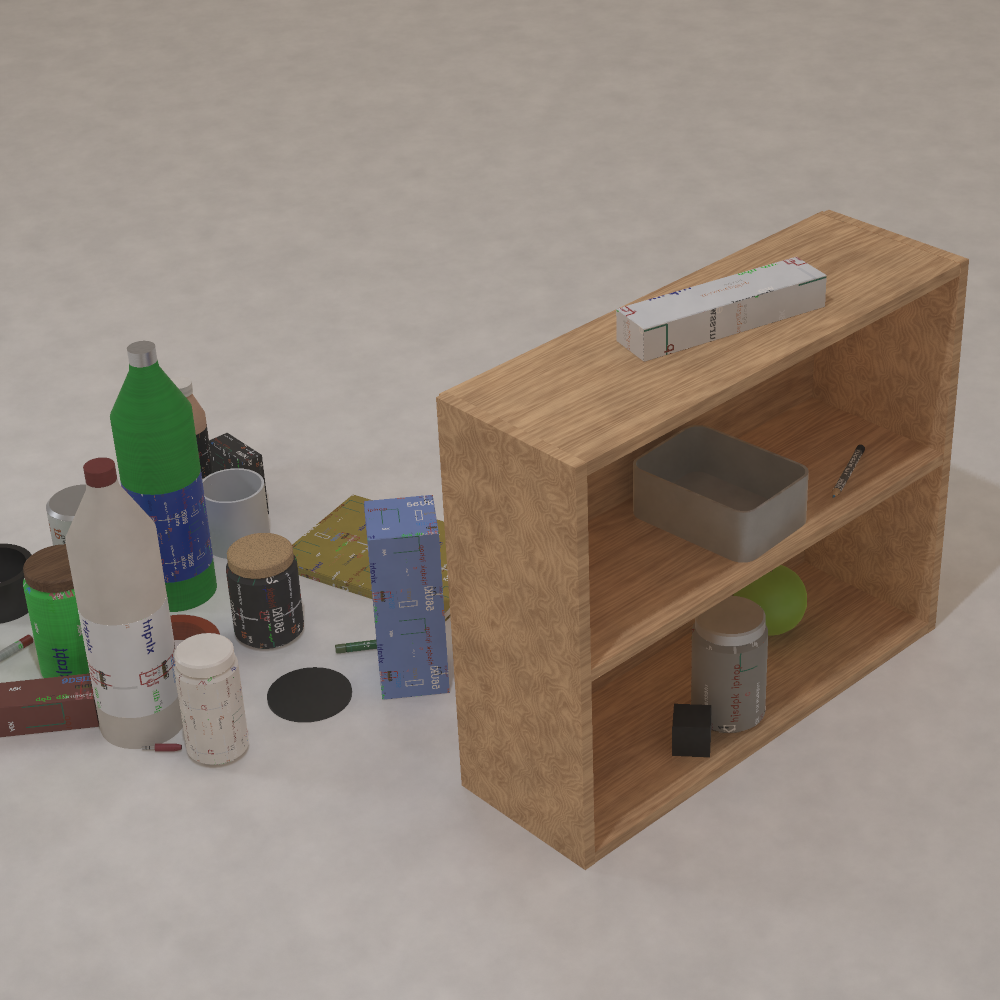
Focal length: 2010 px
Taking 4 m as the threshold, is the jar seen at (730, 663) beyond it from the camera? Reply YES or NO. Answer: NO
Check which of the bin seen at (724, 482) and the spot at pixel (413, 215) is farther from the camera. Tell me briefly. Answer: Probably the spot at pixel (413, 215).
What's the depth to the box seen at (407, 596)? Tell me briefly. Answer: About 2.03 m from the camera.
Judging from the image, how far is the bin seen at (724, 482) from the box seen at (407, 596)? Tell me briefly. Answer: My estimate is 0.34 m.
How much farther than the spot at pixel (17, 902) is the spot at pixel (205, 597) from the camera? Tell me briefly. Answer: 0.40 m farther.
Length of the straight line joining the jar seen at (730, 663) and the coaster seen at (309, 694)? Tell me briefly. Answer: About 0.45 m, straight-line.
The spot at pixel (669, 640) is how far from the camera? Tell me briefly. Answer: Depth: 2.13 m.
